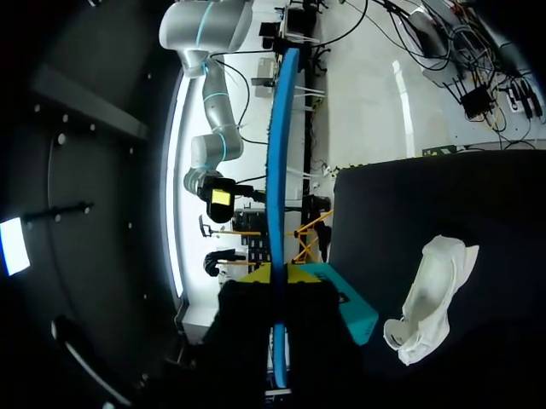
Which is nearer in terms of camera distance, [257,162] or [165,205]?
[165,205]

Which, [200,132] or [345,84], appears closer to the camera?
[345,84]

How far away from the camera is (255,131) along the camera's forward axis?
2992 millimetres

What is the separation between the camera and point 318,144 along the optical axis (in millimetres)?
2873

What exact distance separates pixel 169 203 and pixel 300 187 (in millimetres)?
2325

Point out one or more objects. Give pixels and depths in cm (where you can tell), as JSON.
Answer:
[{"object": "insole", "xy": [277, 153], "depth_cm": 8.2}, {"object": "shoe", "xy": [430, 298]}]

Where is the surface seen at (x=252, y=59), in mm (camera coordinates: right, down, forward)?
(-479, -2862, 2783)

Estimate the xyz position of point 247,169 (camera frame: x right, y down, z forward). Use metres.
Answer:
(-0.494, -0.544, 3.037)

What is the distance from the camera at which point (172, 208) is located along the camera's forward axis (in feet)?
9.070

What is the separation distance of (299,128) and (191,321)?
418.3 cm

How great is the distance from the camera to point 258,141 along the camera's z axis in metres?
3.016

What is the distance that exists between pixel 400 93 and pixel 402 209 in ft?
4.292

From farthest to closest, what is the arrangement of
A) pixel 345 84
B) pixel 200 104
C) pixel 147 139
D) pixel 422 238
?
pixel 200 104, pixel 147 139, pixel 345 84, pixel 422 238

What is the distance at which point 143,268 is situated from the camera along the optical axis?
2511 millimetres

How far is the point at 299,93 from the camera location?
2.763 m

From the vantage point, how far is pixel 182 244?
9.965 ft

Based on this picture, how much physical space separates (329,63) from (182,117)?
8.925ft

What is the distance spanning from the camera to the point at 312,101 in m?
3.007
